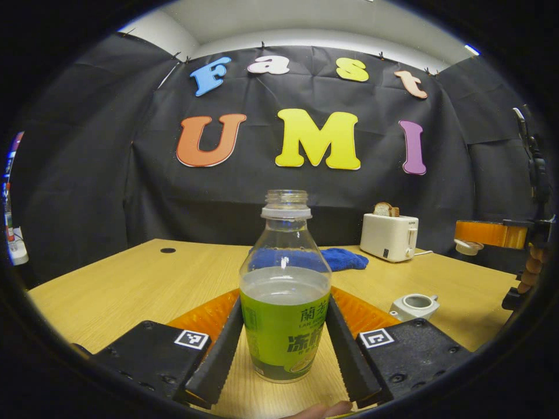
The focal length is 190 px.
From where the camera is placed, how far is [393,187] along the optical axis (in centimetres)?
66.5

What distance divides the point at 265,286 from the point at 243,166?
60.8 cm

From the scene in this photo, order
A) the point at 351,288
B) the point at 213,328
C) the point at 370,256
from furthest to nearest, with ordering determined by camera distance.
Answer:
the point at 370,256 → the point at 351,288 → the point at 213,328

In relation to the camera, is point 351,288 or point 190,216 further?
point 190,216

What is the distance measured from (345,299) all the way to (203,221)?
63.2cm

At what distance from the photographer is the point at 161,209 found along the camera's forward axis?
64.3 cm

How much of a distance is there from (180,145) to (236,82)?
43.6 centimetres

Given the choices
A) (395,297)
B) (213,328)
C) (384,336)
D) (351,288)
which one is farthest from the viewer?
(351,288)

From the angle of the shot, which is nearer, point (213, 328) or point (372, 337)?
point (372, 337)

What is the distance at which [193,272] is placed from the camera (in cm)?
37.3

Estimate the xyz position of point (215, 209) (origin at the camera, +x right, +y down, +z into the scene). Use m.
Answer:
(-0.235, -0.002, 0.645)

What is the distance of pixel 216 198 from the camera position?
642mm

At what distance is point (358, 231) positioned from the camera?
688 millimetres

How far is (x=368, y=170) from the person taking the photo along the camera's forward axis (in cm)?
65.6

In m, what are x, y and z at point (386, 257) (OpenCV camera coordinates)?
(0.337, 0.171, 0.490)

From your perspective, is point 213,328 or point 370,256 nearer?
point 213,328

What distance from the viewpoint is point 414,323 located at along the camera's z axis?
5.9cm

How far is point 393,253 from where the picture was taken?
472 millimetres

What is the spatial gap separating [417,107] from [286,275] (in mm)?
1113

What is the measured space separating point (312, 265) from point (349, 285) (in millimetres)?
319

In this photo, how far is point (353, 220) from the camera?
0.67m

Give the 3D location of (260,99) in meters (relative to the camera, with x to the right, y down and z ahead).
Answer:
(-0.083, -0.539, 0.659)

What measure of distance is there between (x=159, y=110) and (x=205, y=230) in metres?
0.70
